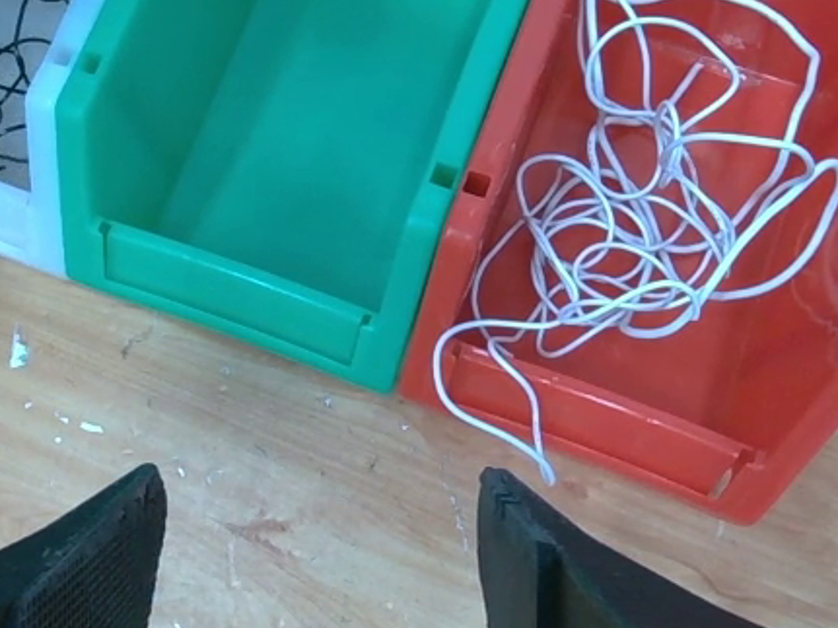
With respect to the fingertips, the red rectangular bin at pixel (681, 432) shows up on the right side of the frame.
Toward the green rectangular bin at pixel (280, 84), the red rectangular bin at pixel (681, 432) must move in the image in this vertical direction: up.
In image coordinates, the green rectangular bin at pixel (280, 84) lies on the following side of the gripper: left.
